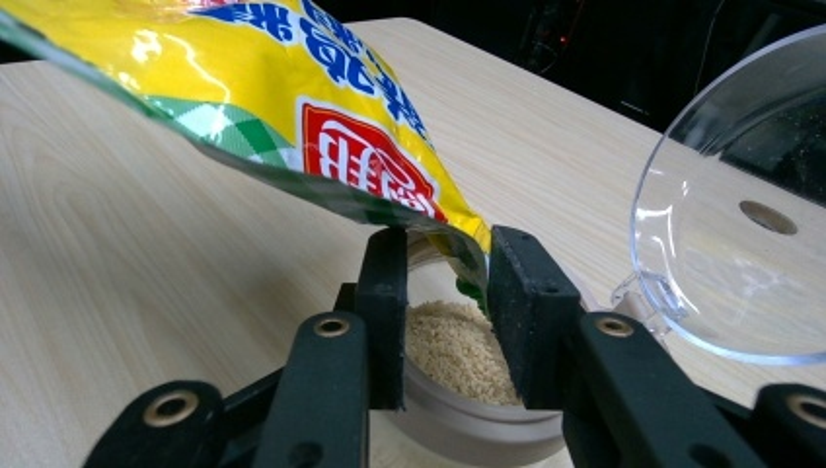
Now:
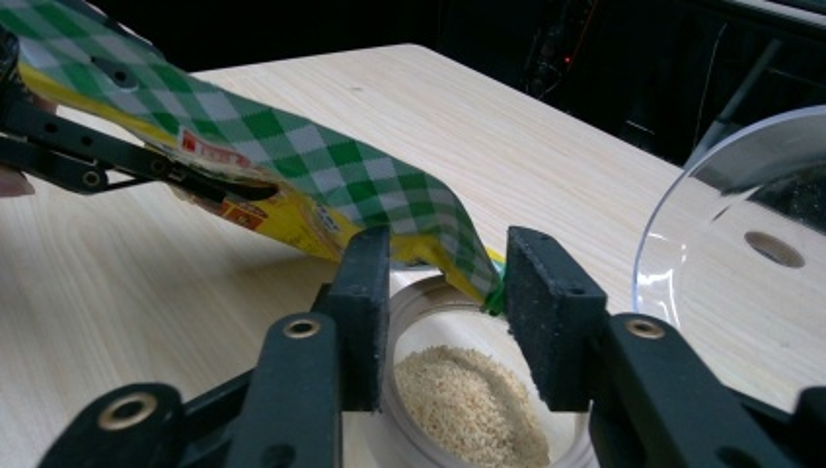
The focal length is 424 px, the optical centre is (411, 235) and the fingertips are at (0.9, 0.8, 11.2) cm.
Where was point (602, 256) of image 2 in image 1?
[597, 223]
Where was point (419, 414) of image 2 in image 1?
[417, 363]
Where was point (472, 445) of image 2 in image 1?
[468, 392]
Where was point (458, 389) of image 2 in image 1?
[454, 338]
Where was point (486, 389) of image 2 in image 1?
[482, 338]
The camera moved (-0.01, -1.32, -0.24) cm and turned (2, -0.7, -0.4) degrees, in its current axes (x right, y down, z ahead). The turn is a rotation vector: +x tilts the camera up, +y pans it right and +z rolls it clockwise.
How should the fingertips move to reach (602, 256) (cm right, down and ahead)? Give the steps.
In image 1: (597, 223)
Lens distortion: small
Corrected for the turn = (597, 223) rotated by (-2, 0.7, 0.4) degrees = (603, 239)
Shift in y = 239 - 256 = -17 px
Pixels from centre = 239 - 235 = 4 px
Depth = (focal length * move down - pixels from centre * move ahead) / shift = (424 * (-1.32) - 4 * (-0.24)) / (-17) = (-559.68 - (-0.96)) / (-17) = -558.72 / (-17) = 32.9 cm
Right of the camera ~ 15.0 cm
Down from the camera ~ 1.6 cm
From the fingertips = (right, down, depth) - fingertips = (15.0, 1.6, 32.9) - (0.9, 0.8, 11.2) = (14.1, 0.8, 21.7) cm
Between the fingers? no
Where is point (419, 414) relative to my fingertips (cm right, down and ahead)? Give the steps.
In image 1: (417, 363)
Lens distortion: small
Corrected for the turn = (417, 363) rotated by (-2, 0.7, 0.4) degrees = (421, 379)
Shift in y = 379 - 414 = -35 px
Pixels from centre = 379 - 235 = 144 px
Depth = (focal length * move down - pixels from centre * move ahead) / shift = (424 * (-1.32) - 144 * (-0.24)) / (-35) = (-559.68 - (-34.56)) / (-35) = -525.12 / (-35) = 15.0 cm
Right of the camera = (x - centre x) * depth / focal length = (419 - 411) * 15.0 / 424 = 0.3 cm
Down from the camera = (y - centre y) * depth / focal length = (414 - 235) * 15.0 / 424 = 6.3 cm
From the fingertips = (right, down, depth) - fingertips = (0.3, 6.3, 15.0) - (0.9, 0.8, 11.2) = (-0.6, 5.5, 3.8) cm
Between the fingers? no
